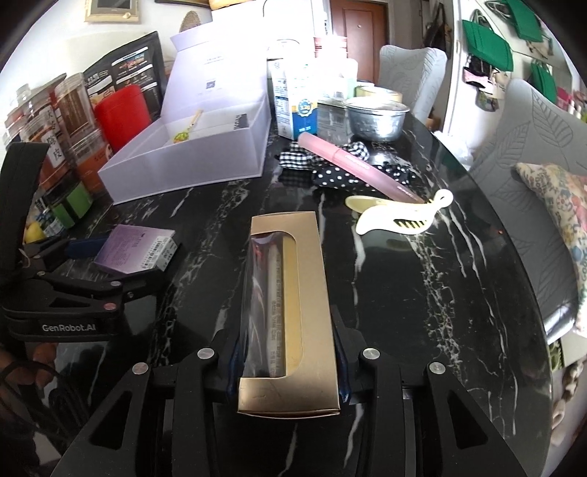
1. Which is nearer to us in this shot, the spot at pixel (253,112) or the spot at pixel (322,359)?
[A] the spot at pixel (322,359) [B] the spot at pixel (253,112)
A
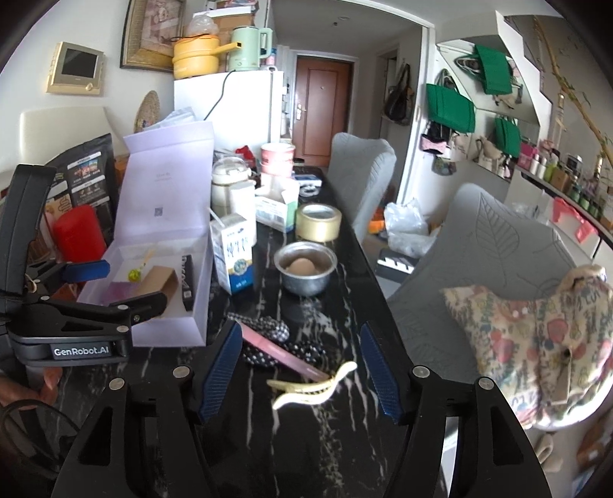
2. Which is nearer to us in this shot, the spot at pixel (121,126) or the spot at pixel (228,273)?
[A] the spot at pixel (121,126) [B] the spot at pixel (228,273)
B
